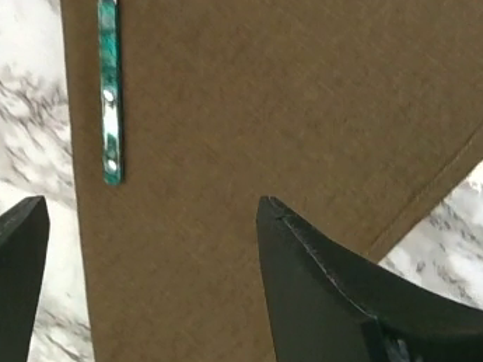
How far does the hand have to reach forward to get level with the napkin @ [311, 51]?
Roughly 6.4 in.
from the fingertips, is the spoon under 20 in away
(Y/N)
Y
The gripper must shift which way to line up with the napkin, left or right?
Right, no doubt.
